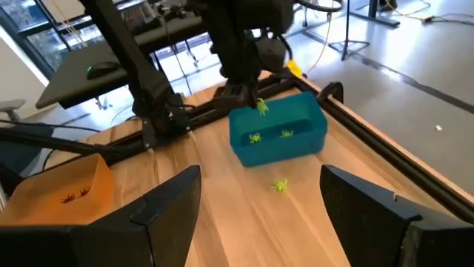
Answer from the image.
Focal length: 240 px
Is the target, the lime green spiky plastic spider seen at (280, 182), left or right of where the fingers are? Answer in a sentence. For the lime green spiky plastic spider seen at (280, 182), it's right.
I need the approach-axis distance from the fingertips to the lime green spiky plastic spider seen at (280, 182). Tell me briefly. The lime green spiky plastic spider seen at (280, 182): 28.7 cm.
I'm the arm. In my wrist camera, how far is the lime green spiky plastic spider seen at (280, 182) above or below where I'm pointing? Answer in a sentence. That's 18.5 cm down, gripper frame.
